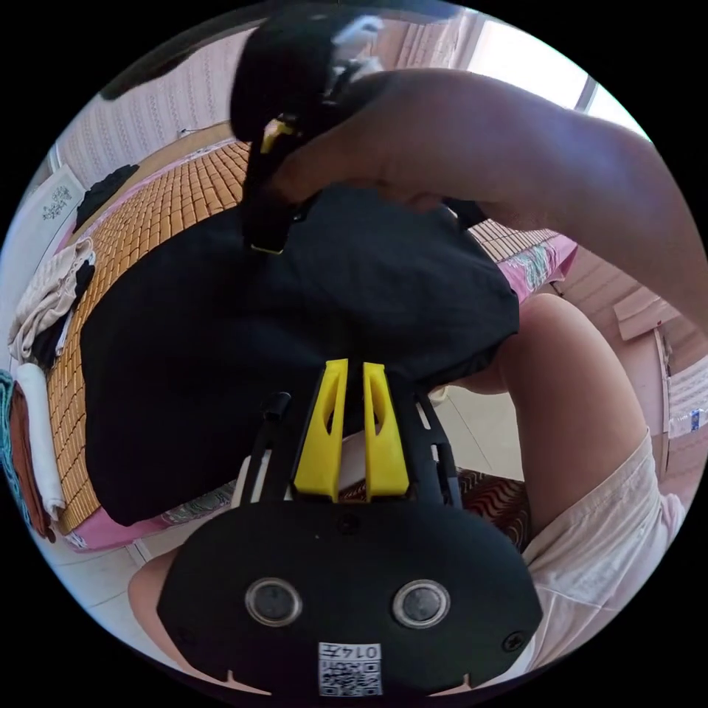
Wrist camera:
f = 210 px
Looking through the camera, the point at column 456, row 265 is about 22.2 cm away.
Depth comparison of the point at column 434, row 217 and the point at column 472, row 458: the farther is the point at column 472, row 458.
The range from the camera to the point at column 182, row 358 is 13.2 cm.
The point at column 318, row 212 has a depth from the camera of 20.2 cm.
The camera depth at the point at column 276, row 530 is 4.2 cm.
The point at column 453, row 332 is at a depth of 19.4 cm.
